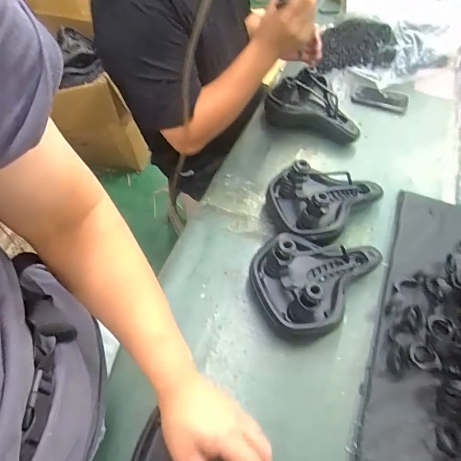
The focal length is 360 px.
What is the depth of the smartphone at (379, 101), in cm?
101.4
